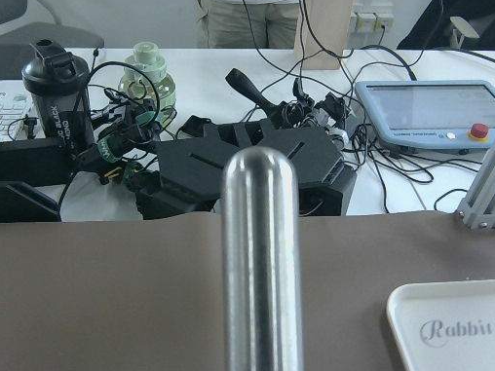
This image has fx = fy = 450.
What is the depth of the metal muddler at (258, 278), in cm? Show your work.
Physical size ~ 1.7 cm
Edge pixels: (224, 279), (298, 278)
Size in the image = sqrt((298 - 224)**2 + (279 - 278)**2) = 74 px
Depth = focal length * physical size / size in the image = 450 * 1.7 / 74 = 10.3 cm
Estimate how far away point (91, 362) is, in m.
0.398
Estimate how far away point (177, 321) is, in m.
0.431
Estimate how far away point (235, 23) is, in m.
1.349
